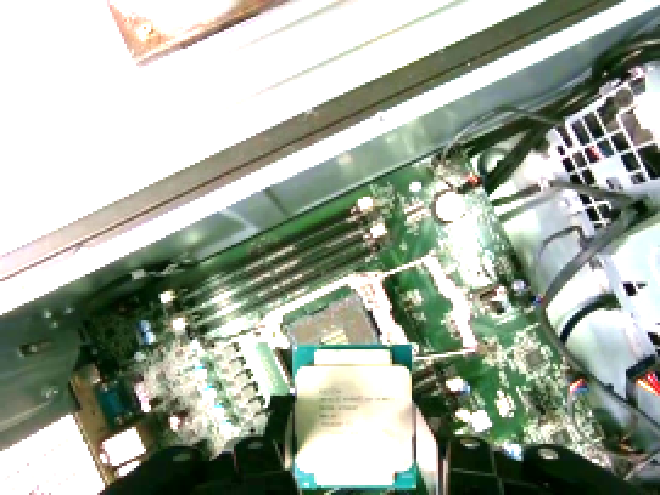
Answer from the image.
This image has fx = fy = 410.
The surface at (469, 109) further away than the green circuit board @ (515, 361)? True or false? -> false
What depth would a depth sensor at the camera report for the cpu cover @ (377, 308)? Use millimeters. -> 282 millimetres
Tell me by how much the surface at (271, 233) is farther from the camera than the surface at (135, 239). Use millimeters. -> 147 millimetres
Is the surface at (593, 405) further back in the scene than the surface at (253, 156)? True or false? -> true
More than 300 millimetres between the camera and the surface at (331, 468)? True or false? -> false
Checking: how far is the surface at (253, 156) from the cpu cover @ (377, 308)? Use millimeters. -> 167 millimetres
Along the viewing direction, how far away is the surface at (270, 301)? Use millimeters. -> 288 millimetres
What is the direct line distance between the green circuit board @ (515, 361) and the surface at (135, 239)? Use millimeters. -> 259 millimetres
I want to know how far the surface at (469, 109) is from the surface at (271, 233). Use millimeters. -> 151 millimetres
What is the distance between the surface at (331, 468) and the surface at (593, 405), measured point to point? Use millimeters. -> 245 millimetres
